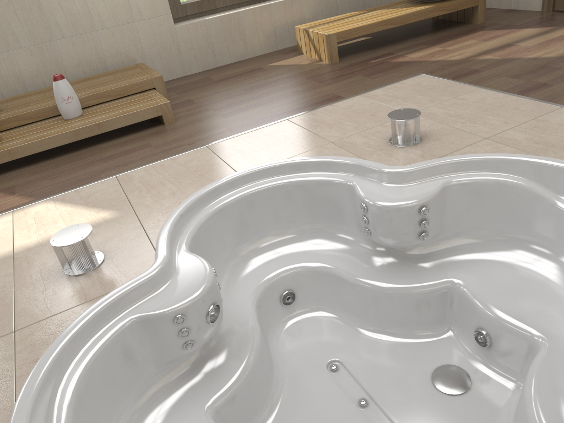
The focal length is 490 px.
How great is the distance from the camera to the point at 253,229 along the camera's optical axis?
2.32 meters

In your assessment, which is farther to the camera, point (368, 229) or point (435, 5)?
point (435, 5)

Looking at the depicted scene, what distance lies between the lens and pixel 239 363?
180 centimetres

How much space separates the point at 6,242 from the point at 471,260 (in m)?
1.98

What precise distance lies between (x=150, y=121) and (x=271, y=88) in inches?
33.7

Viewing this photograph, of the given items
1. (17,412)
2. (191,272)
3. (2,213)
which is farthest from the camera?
(2,213)

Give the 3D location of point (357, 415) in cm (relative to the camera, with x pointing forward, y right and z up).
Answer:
(182, 28, -76)

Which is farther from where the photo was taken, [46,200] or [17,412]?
[46,200]

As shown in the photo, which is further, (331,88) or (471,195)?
(331,88)

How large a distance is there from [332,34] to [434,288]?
2311 millimetres

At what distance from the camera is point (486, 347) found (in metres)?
1.88

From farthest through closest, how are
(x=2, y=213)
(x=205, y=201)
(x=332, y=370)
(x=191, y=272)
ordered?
(x=2, y=213) > (x=205, y=201) > (x=332, y=370) > (x=191, y=272)

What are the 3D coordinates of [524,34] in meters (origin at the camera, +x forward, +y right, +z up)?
(3.56, 1.77, 1.29)

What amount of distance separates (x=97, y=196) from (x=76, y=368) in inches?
42.2

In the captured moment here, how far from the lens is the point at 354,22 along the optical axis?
3.83 meters

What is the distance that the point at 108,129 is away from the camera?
2.94 m

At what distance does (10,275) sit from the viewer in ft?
6.02

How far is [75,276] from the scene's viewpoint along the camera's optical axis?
5.78 ft

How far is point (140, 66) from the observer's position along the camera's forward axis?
3724 millimetres

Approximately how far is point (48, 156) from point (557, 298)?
2.76m

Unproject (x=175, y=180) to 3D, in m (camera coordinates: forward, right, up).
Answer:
(2.33, -0.51, 0.15)

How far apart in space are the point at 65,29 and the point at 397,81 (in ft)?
8.07

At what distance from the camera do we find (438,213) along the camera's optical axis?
6.61ft
